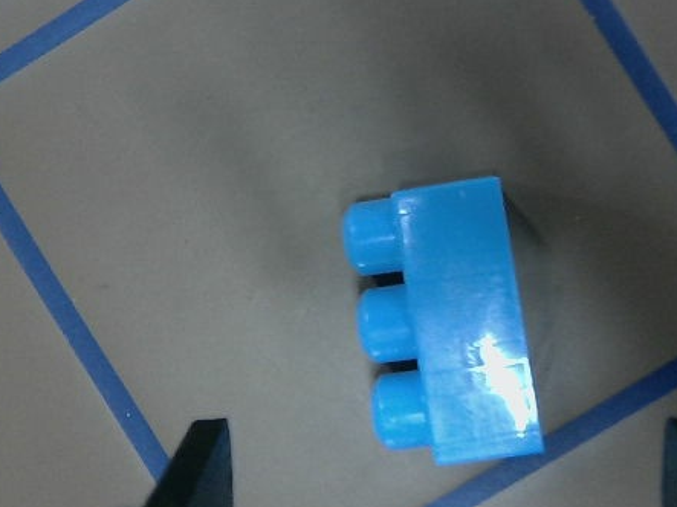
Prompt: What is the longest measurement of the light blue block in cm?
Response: 8.9

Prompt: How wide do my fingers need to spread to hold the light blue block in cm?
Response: 5.7

